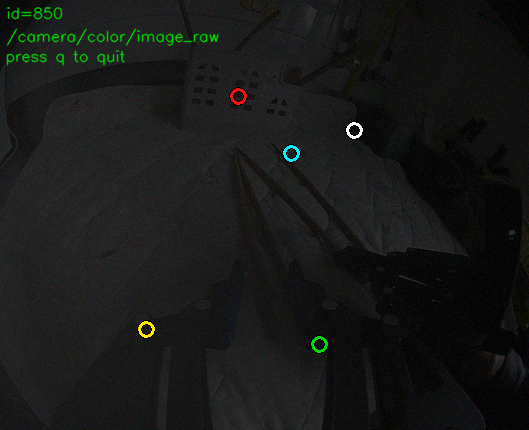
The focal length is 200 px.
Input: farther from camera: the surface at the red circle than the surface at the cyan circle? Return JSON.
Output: {"estimate": false}
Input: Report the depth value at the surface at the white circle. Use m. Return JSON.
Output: {"estimate_m": 0.573}
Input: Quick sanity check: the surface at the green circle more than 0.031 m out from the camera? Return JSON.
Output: {"estimate": true}
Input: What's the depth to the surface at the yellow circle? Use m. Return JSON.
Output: {"estimate_m": 0.060}
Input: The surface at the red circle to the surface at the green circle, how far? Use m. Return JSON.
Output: {"estimate_m": 0.320}
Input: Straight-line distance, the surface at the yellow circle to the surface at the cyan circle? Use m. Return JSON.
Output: {"estimate_m": 0.311}
